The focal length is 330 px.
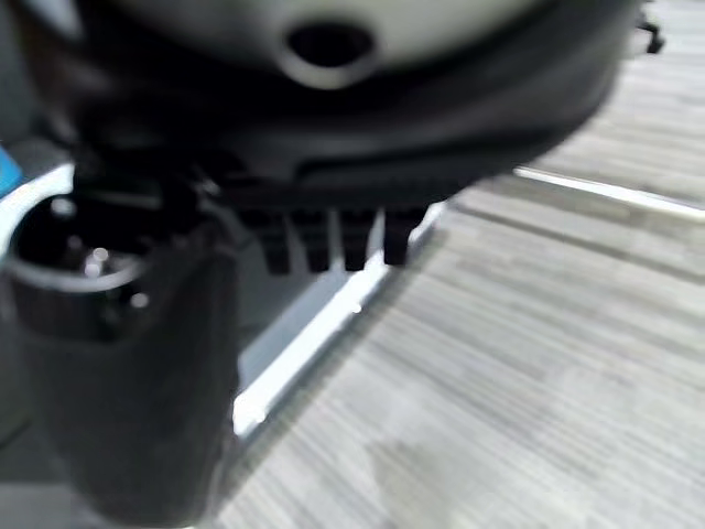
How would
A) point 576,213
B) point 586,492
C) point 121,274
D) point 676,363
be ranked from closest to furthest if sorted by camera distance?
point 121,274
point 586,492
point 676,363
point 576,213

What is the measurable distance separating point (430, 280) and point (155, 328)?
683mm

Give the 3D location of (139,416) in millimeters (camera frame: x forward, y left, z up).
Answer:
(76, 49, -32)

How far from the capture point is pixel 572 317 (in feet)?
1.983

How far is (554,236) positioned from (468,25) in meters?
0.808

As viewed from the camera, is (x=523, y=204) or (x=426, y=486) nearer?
(x=426, y=486)

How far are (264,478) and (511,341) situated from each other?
481 millimetres

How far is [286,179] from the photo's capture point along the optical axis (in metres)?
0.062

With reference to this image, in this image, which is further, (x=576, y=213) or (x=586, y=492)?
(x=576, y=213)

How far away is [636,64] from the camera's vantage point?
1.104m

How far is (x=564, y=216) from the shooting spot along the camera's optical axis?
2.480 feet

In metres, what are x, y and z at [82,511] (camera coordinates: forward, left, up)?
(0.177, 0.146, -0.128)

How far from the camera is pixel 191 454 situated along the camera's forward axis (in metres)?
0.090

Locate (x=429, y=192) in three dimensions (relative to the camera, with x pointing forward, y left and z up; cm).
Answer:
(6.5, -1.5, 1.6)

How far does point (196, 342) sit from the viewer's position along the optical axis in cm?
7.9

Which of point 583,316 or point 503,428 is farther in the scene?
point 583,316

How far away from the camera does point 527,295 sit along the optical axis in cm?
65.1

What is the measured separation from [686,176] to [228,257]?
1.067 m

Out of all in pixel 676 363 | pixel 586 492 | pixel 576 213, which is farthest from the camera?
pixel 576 213

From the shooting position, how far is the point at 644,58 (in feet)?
3.655

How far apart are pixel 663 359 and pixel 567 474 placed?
25.2cm

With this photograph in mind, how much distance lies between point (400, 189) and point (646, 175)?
3.327 feet

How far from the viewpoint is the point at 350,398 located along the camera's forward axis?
0.593 meters
